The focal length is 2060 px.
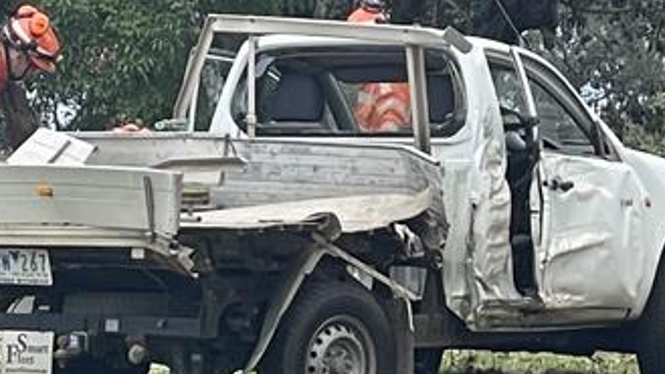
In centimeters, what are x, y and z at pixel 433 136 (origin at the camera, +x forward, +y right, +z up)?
(1089, 53, 27)

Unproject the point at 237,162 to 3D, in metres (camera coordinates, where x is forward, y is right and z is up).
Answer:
(10.38, -0.48, 0.12)

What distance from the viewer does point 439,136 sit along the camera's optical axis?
10.9m

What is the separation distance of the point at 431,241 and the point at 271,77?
5.54 feet

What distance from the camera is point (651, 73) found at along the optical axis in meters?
32.2

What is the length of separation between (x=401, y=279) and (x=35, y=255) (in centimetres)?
201

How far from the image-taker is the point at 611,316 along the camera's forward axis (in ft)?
38.1

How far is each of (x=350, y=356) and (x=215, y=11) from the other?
12.1 m

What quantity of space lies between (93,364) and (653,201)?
3.44m

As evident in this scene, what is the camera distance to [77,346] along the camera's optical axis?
9829 mm

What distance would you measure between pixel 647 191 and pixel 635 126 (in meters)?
21.1

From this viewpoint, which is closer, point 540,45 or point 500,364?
point 500,364

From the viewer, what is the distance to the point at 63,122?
84.8 ft

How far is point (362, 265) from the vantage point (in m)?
10.0

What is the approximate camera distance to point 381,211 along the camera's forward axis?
1008cm

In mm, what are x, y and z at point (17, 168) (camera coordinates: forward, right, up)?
(9325, -1435, 83)

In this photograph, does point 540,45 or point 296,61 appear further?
point 540,45

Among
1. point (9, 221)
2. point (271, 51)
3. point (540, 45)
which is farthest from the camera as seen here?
point (540, 45)

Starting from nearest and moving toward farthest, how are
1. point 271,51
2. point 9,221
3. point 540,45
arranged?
1. point 9,221
2. point 271,51
3. point 540,45

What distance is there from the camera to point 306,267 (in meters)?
9.76

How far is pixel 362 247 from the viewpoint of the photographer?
10.1 metres

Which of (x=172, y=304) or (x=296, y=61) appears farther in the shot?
(x=296, y=61)

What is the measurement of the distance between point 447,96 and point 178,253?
7.85ft
